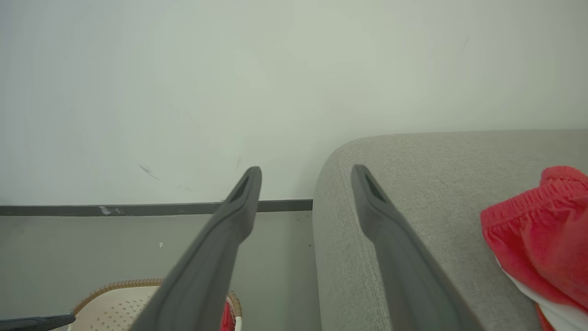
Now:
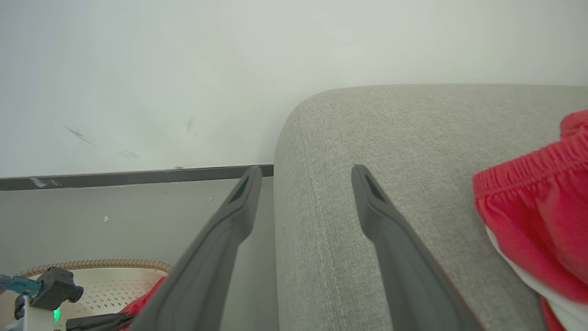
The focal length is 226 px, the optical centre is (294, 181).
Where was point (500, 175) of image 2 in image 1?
[496, 212]
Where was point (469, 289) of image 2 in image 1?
[481, 297]
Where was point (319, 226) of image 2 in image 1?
[362, 250]
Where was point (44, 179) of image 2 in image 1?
[110, 207]
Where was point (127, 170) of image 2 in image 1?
[182, 201]
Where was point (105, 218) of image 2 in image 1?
[161, 242]
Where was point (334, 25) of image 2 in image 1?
[363, 85]
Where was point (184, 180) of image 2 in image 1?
hidden
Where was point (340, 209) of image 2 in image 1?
hidden
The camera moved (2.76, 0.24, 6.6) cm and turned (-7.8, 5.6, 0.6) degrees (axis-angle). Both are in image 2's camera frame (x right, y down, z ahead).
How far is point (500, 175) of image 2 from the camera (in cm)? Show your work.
Match in image 1: (496, 212)
Lens distortion: too large to triangulate
Estimated depth ≈ 11.9 cm
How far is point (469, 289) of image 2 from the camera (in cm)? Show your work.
Match in image 1: (481, 297)
Lens distortion: too large to triangulate
Estimated depth ≈ 12.4 cm
